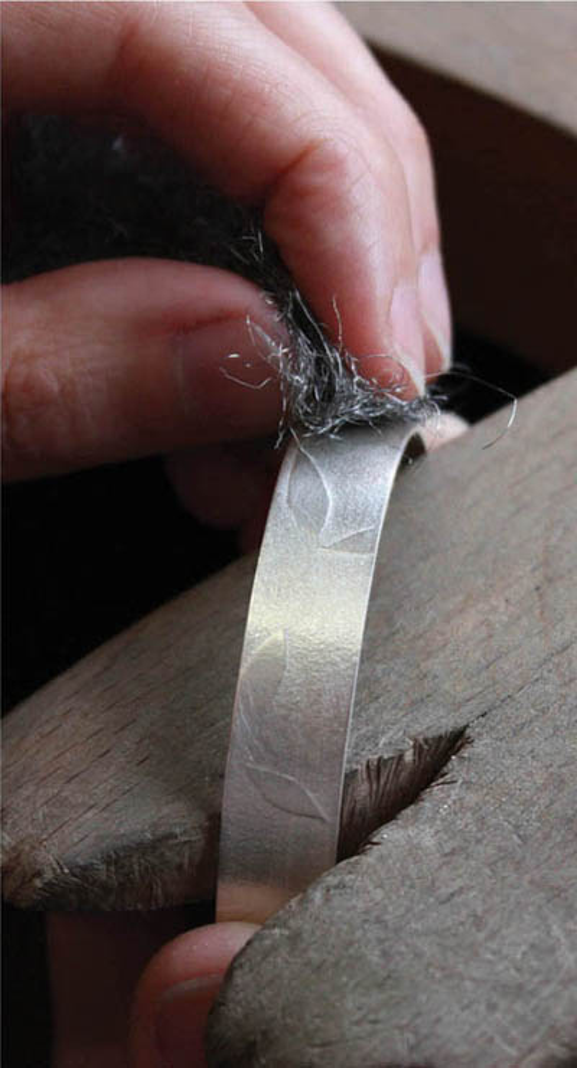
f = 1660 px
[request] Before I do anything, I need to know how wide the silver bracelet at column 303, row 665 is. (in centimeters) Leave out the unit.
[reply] 1.1
